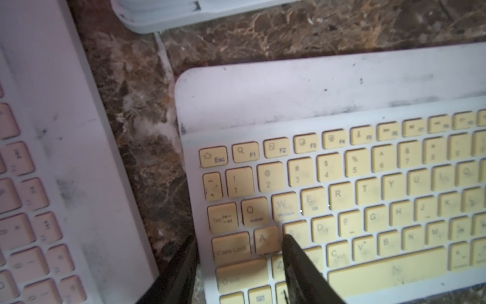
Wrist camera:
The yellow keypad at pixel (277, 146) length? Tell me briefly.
The longest visible dimension of the yellow keypad at pixel (277, 146) is 1.3 cm.
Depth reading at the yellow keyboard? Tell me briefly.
The depth of the yellow keyboard is 9.1 cm.
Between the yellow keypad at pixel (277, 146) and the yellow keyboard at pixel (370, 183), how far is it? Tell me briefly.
The yellow keyboard at pixel (370, 183) and the yellow keypad at pixel (277, 146) are 5.5 cm apart.
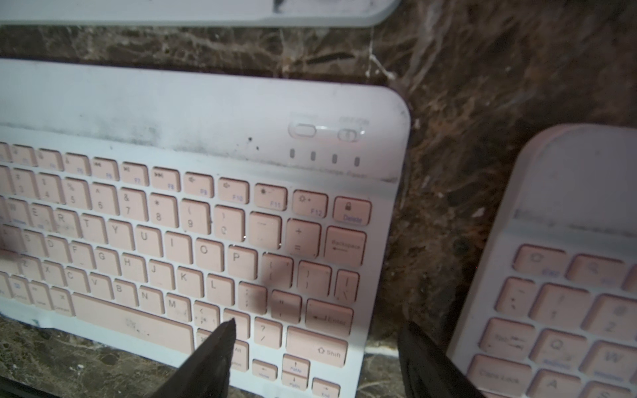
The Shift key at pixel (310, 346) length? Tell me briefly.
The longest visible dimension of the Shift key at pixel (310, 346) is 2.8 cm.
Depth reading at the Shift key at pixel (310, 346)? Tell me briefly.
The depth of the Shift key at pixel (310, 346) is 10.6 cm.
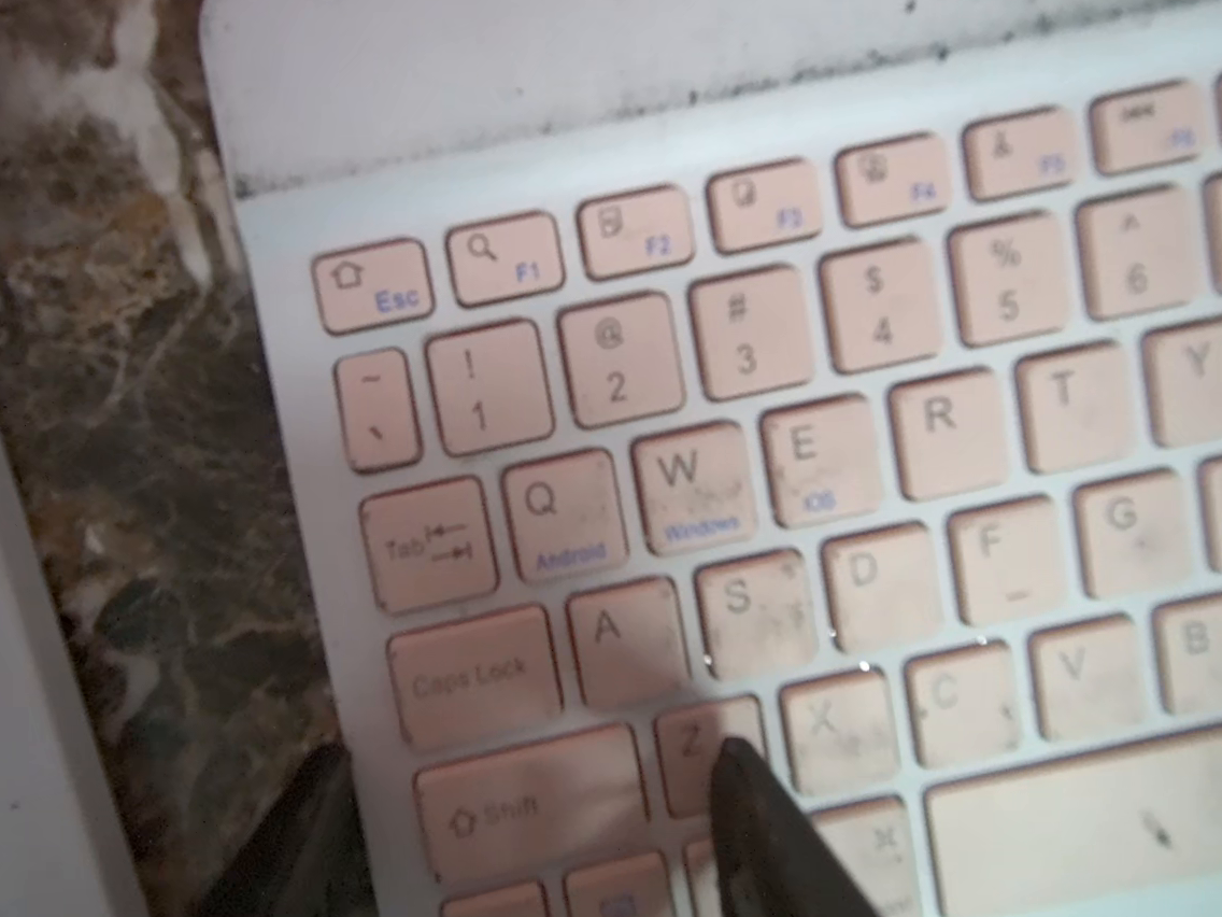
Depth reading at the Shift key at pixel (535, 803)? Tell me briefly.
The depth of the Shift key at pixel (535, 803) is 8.9 cm.
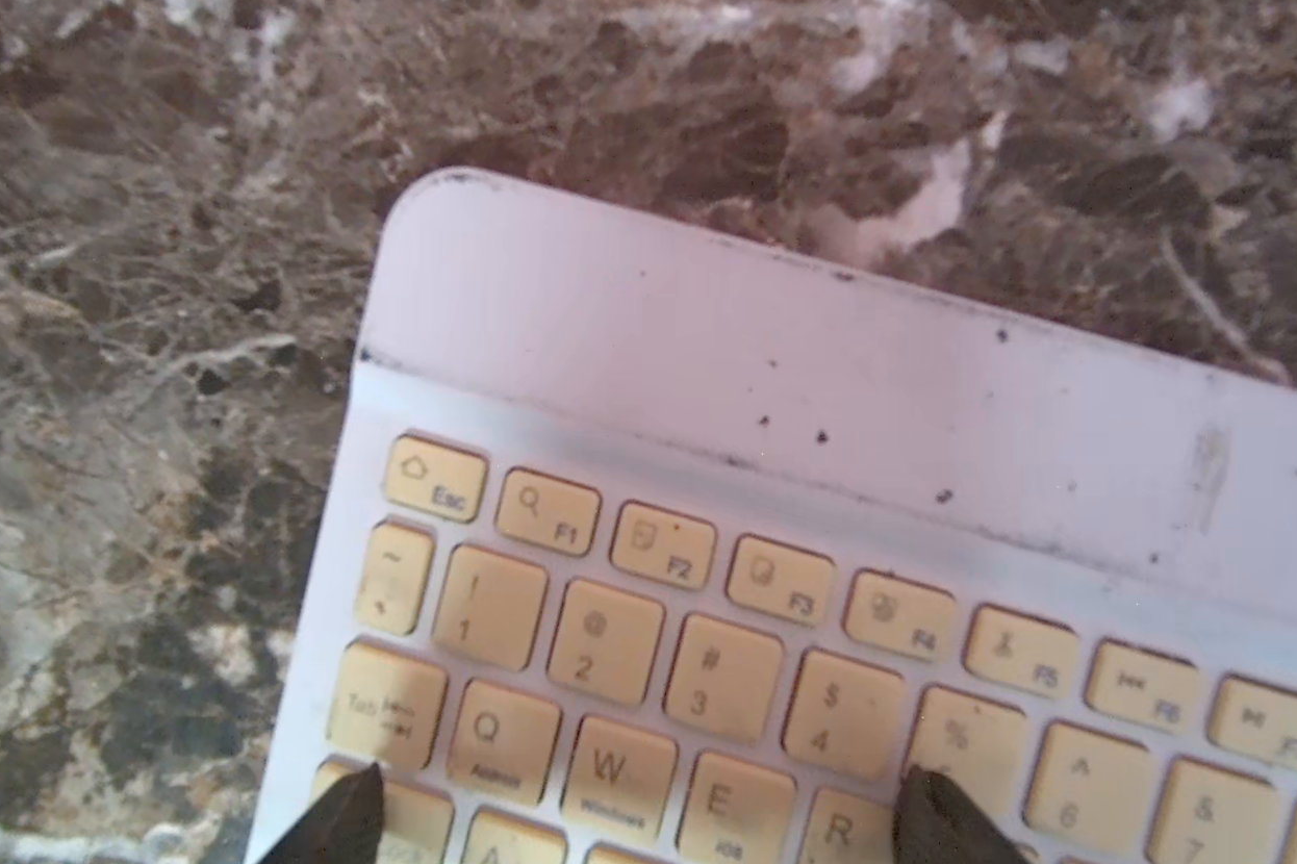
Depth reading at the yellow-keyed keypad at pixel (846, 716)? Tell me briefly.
The depth of the yellow-keyed keypad at pixel (846, 716) is 9.9 cm.
